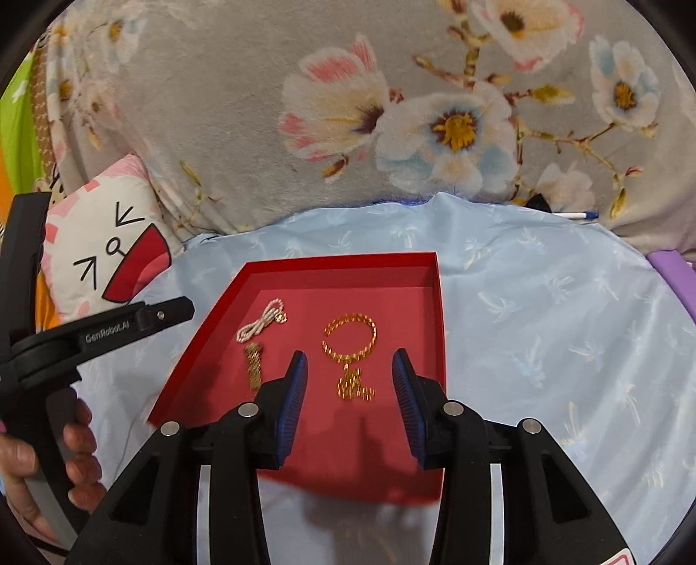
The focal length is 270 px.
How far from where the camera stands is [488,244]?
309 mm

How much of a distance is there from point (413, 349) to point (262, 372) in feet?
0.504

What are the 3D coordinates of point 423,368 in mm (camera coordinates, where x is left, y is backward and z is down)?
(-66, -229, 69)

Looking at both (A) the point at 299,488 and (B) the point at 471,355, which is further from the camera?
(B) the point at 471,355

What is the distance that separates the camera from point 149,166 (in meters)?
0.441

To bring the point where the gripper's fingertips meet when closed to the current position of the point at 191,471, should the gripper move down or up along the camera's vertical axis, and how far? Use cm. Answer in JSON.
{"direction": "down", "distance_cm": 1.7}

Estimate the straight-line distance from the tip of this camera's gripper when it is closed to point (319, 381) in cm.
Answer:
12.5

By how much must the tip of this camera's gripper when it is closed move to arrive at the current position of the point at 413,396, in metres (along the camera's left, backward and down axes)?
(-0.021, 0.043, 0.000)

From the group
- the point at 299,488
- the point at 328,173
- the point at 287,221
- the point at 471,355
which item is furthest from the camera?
the point at 287,221

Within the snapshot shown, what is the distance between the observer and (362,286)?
32.6 cm

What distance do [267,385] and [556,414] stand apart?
227mm

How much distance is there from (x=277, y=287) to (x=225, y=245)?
0.626 feet

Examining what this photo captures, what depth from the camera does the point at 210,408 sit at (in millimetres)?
230

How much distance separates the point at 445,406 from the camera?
77 millimetres

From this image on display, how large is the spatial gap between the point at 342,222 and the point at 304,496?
383mm

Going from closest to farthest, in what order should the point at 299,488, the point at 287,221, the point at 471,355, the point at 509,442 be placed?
the point at 509,442
the point at 299,488
the point at 471,355
the point at 287,221

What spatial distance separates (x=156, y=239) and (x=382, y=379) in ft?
1.701

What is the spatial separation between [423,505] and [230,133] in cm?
53.0

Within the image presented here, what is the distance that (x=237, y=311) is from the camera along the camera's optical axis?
12.47 inches

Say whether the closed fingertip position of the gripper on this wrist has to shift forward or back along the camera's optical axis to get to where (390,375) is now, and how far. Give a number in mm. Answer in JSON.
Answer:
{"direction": "forward", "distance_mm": 103}

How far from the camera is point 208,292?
14.77 inches

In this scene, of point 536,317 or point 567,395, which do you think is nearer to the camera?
point 567,395

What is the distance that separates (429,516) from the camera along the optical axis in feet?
0.435

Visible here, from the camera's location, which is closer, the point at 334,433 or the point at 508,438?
the point at 508,438

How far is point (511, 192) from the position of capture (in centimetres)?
36.7

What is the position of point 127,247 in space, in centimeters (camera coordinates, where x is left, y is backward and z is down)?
(44.3, -39.7, -8.9)

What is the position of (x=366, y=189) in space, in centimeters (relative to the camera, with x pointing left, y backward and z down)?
(-2.8, -42.6, -17.1)
